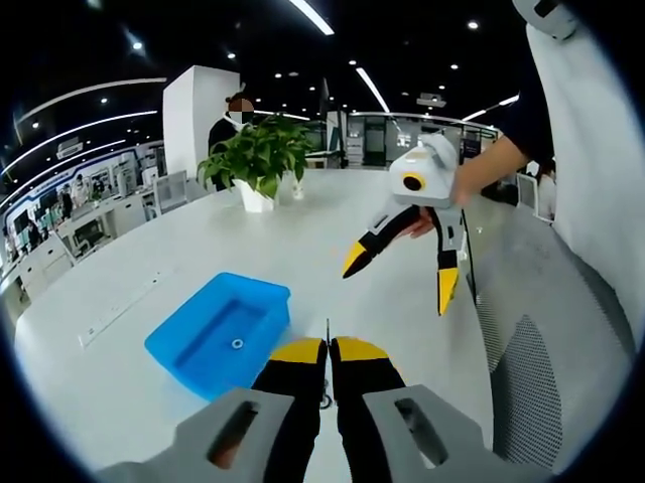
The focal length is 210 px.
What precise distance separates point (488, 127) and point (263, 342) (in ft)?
22.241

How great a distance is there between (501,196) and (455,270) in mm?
5472

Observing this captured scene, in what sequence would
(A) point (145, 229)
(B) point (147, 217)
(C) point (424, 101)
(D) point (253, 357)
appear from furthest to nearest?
(C) point (424, 101)
(B) point (147, 217)
(A) point (145, 229)
(D) point (253, 357)

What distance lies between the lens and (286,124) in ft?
2.022

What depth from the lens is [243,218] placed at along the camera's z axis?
0.662 m

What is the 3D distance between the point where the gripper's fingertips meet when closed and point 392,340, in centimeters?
15.4

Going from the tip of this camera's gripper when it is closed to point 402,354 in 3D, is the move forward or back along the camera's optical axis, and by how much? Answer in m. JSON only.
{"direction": "forward", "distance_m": 0.098}

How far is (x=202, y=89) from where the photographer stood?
2095mm

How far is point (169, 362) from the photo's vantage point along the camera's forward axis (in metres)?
0.176

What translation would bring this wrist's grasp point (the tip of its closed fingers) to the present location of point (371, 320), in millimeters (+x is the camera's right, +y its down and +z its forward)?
(56, 46, 153)

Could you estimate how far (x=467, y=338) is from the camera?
0.704 feet

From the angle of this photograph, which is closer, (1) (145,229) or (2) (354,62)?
(1) (145,229)

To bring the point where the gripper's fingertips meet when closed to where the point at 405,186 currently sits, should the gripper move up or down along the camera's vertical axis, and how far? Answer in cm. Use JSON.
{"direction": "up", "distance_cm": 12.3}

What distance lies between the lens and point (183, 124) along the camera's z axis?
7.352ft

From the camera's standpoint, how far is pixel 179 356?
0.635 ft

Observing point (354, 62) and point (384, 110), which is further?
point (384, 110)

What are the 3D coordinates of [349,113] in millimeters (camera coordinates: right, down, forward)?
(633, -3678, 5227)

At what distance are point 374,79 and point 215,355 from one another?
16.637ft

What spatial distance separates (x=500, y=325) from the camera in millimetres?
217

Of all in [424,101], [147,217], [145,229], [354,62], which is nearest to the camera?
[145,229]

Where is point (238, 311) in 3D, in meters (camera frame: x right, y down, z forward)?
(-0.131, 0.102, 0.285)

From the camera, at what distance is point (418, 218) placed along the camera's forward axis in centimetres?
26.4

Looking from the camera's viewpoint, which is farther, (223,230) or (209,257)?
(223,230)

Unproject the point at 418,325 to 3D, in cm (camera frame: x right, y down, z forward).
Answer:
(12.3, 11.1, 25.2)

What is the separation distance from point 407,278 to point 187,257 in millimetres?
486

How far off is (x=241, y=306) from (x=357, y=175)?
1.303m

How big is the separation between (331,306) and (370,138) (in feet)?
19.713
